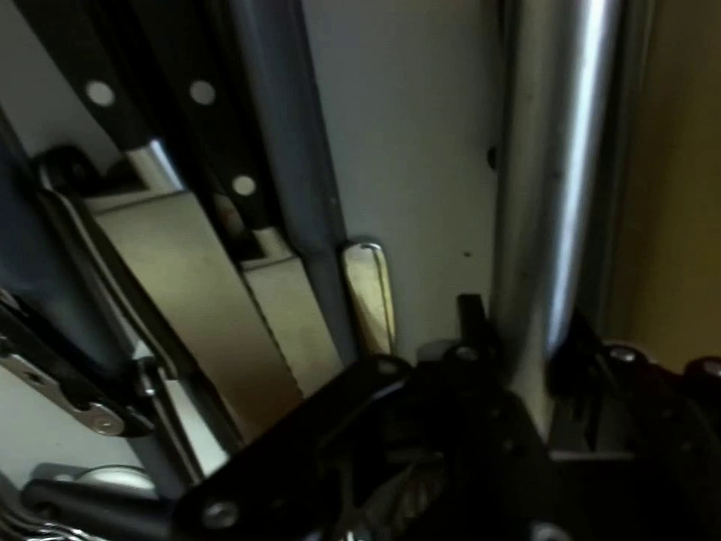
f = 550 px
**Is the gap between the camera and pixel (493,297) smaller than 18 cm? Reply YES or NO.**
YES.

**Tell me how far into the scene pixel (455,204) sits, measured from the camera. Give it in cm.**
~23.3 cm.

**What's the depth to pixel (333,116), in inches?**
~8.3 in.

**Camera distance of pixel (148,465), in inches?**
~11.8 in.

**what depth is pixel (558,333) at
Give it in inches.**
~5.3 in.

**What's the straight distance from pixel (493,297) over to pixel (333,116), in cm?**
~10.8 cm.

